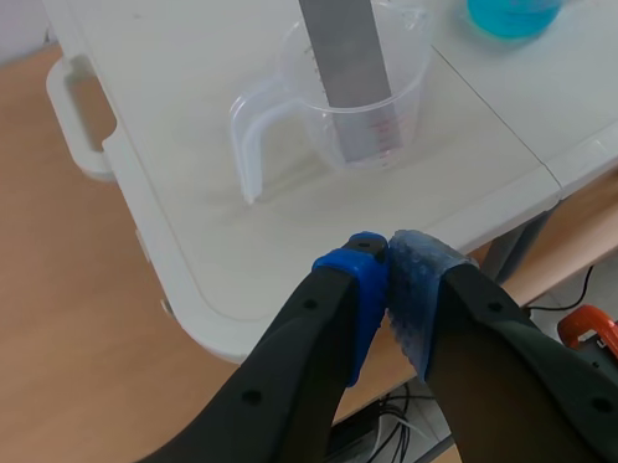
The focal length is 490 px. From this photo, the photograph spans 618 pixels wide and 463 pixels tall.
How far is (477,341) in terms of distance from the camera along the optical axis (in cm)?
8.6

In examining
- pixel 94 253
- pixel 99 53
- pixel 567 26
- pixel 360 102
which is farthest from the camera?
pixel 94 253

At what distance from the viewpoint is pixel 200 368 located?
533mm

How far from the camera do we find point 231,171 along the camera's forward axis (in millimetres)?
368

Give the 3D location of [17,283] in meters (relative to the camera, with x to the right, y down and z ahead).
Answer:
(-0.345, 0.062, 0.601)

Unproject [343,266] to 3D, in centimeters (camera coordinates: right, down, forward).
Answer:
(0.8, 0.8, 10.7)

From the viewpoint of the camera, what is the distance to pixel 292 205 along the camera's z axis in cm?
35.1

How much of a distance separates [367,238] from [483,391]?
0.05 m

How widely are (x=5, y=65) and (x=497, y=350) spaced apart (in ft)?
2.93

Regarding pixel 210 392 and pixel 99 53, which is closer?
pixel 99 53

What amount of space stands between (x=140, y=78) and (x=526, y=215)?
32.7 cm

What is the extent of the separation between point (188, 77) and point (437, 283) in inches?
14.39

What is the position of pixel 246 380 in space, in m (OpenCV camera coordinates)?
(-0.009, 0.022, 0.073)

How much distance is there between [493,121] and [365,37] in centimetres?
11.7

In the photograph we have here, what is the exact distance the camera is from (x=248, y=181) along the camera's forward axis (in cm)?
33.9

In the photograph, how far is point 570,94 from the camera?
1.174 ft

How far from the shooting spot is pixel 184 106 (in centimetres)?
40.1

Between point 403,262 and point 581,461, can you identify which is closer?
point 581,461

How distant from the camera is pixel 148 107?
0.40 meters

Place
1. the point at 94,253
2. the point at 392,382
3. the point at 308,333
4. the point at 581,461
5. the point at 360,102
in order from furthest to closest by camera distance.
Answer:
1. the point at 94,253
2. the point at 392,382
3. the point at 360,102
4. the point at 308,333
5. the point at 581,461

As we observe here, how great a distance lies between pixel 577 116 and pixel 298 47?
0.692ft

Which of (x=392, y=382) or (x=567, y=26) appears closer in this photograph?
(x=567, y=26)

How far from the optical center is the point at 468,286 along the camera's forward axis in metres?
0.10
